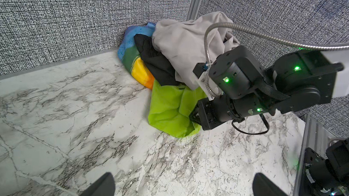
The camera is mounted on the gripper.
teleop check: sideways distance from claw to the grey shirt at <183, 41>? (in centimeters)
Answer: right by 0.6
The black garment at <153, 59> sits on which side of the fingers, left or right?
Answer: left
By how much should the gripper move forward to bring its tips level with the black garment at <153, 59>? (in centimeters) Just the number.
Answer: 40.2
